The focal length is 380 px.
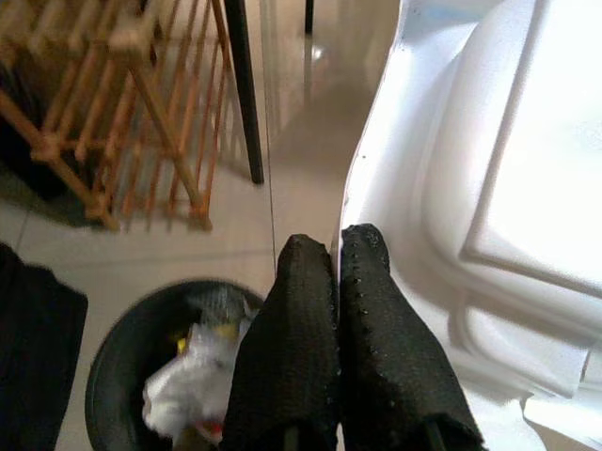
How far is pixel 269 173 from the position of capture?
0.818m

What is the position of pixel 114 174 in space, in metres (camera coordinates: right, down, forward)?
(-0.357, -0.089, 0.736)

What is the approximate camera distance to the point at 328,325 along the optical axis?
0.063 meters

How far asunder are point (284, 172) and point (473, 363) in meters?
0.743

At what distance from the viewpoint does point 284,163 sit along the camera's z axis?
82.9cm

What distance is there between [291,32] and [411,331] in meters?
1.099

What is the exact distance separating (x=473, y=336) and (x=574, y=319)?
0.066ft

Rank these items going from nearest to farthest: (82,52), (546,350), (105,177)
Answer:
(546,350), (82,52), (105,177)

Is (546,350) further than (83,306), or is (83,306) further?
(83,306)

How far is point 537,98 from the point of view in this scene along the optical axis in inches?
3.44

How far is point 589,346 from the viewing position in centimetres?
8.1

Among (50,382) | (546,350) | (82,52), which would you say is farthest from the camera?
(50,382)

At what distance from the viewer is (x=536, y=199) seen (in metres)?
0.080

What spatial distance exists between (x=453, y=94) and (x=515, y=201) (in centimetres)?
3.7

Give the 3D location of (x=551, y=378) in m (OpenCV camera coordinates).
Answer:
(0.058, 0.036, 0.086)

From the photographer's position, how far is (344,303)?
0.230ft

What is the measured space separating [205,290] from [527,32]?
455 mm

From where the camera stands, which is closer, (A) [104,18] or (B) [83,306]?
(A) [104,18]

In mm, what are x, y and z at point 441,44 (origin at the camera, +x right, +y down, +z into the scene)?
(46, -56, 121)

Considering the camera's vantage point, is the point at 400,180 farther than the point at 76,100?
No

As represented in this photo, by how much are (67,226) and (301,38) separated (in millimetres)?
730

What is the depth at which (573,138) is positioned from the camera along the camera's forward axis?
0.084 m

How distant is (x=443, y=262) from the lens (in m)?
0.088
